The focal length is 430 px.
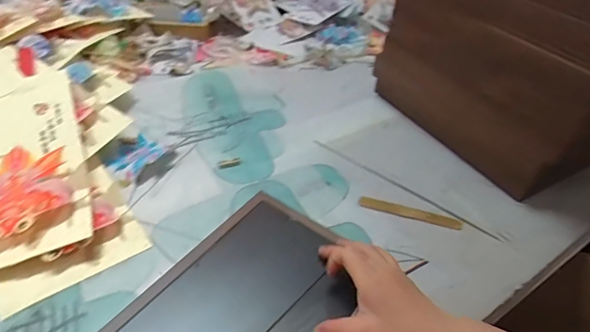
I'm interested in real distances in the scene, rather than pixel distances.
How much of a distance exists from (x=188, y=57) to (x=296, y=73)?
23.5 cm

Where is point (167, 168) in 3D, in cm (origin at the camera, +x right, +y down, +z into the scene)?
(-19.7, 0.3, 65.5)

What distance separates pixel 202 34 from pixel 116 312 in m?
0.71

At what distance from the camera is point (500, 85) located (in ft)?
1.82

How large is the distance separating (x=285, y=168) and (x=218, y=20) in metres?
0.55

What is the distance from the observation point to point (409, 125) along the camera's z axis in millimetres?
786

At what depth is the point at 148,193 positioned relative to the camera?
23.74 inches

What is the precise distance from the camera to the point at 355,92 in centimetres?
81.5

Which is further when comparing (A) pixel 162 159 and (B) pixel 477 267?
(A) pixel 162 159

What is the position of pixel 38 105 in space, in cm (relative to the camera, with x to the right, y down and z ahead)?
(-38.6, -9.2, 64.1)

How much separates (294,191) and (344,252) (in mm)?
211

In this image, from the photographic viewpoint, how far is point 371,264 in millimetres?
426

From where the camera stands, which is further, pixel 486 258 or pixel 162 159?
pixel 162 159

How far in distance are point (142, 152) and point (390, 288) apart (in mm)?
441

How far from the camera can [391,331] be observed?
1.287ft

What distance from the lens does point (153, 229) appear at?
1.834 ft

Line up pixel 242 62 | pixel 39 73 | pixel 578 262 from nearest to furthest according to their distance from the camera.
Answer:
pixel 578 262, pixel 39 73, pixel 242 62

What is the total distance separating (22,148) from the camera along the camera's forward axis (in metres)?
0.60

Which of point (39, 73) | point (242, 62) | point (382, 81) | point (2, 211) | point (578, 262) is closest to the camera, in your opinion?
point (2, 211)

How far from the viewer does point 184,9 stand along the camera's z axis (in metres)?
1.04

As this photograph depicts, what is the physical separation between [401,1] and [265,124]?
29.7 cm

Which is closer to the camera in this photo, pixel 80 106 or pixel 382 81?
pixel 80 106

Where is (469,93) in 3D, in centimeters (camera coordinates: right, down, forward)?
(25.0, -10.4, 61.1)
